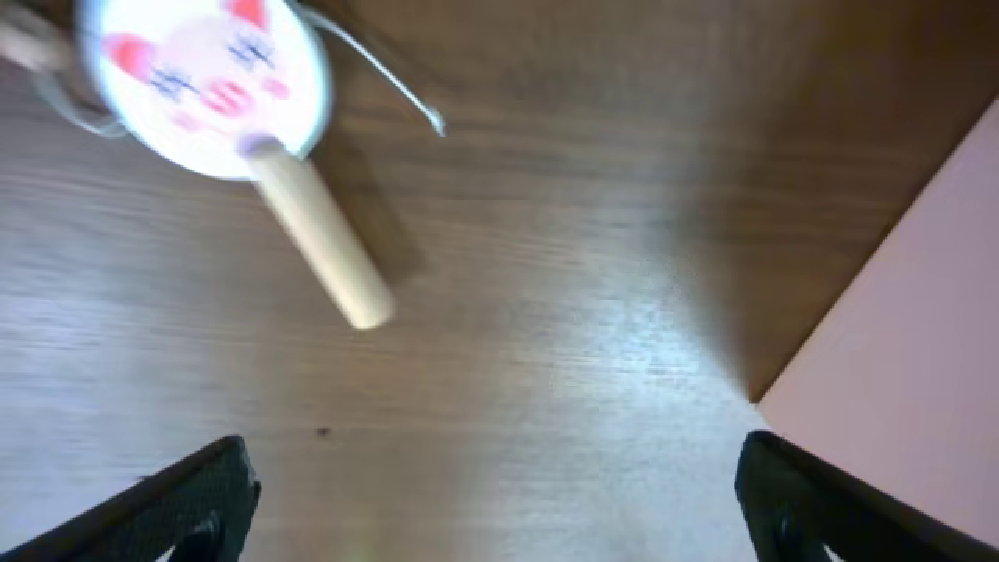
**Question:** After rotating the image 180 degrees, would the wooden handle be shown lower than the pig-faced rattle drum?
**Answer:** no

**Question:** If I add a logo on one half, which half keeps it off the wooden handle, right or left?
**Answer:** right

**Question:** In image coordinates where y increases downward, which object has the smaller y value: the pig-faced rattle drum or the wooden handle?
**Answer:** the pig-faced rattle drum

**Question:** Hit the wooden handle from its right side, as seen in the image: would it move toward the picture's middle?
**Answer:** no

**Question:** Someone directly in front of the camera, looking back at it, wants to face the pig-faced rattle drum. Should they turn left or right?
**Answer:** right

